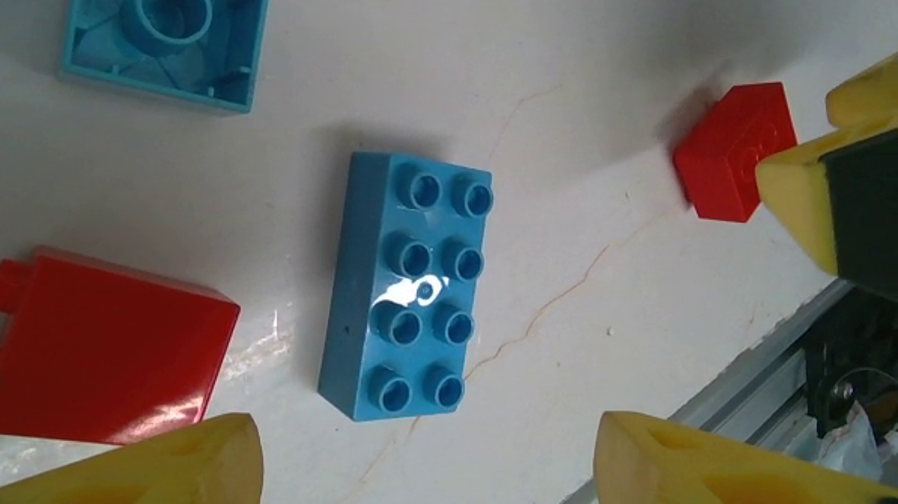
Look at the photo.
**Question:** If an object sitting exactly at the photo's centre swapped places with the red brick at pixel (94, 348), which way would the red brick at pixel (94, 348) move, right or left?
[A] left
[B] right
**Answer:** B

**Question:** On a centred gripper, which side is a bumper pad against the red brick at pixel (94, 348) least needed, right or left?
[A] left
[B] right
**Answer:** B

